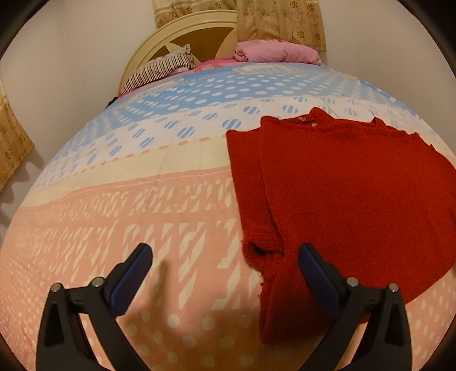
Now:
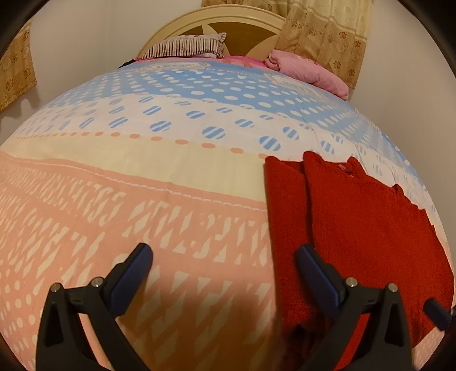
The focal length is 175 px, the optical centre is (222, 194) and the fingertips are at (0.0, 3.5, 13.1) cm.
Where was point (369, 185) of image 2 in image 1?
[337, 126]
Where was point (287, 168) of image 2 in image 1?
[245, 135]
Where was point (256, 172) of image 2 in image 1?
[219, 148]
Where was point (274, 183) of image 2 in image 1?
[231, 150]
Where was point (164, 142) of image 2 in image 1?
[151, 152]
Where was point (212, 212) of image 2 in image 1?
[188, 183]
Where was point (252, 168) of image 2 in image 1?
[217, 147]
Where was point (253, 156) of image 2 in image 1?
[217, 138]
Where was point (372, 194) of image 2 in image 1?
[341, 133]
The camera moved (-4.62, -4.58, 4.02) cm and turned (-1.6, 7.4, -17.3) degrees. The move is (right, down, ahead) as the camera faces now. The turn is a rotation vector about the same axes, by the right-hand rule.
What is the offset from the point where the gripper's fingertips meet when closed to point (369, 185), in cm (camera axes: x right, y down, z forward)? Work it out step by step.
Match in image 1: (337, 126)
Lens distortion: too large to triangulate
Estimated depth: about 17.9 cm
Right of the camera: about 20.7 cm
Down from the camera: about -1.4 cm
Offset = (right, down, depth) - fingertips = (20.7, -1.4, 17.9) - (0.0, 3.5, 13.1) = (20.7, -4.9, 4.8) cm
Would the fingertips close on that exact spot? no
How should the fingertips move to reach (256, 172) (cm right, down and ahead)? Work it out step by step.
Match in image 1: (219, 148)
Lens distortion: small
Corrected for the turn = (219, 148) rotated by (1.6, -7.4, 17.3) degrees = (211, 140)
Parallax in x = 211 - 256 = -45 px
Pixels from centre = 211 - 222 = -11 px
Depth = (focal length * move right - pixels from centre * move ahead) / parallax = (175 * (-4.62) - (-11) * 4.02) / (-45) = (-808.5 - (-44.22)) / (-45) = -764.28 / (-45) = 17.0 cm
Right of the camera = (x - centre x) * depth / focal length = (256 - 222) * 17.0 / 175 = 3.3 cm
Down from the camera = (y - centre y) * depth / focal length = (172 - 194) * 17.0 / 175 = -2.1 cm
Offset = (right, down, depth) - fingertips = (3.3, -2.1, 17.0) - (0.0, 3.5, 13.1) = (3.3, -5.6, 3.9) cm
Would the fingertips close on that exact spot? no
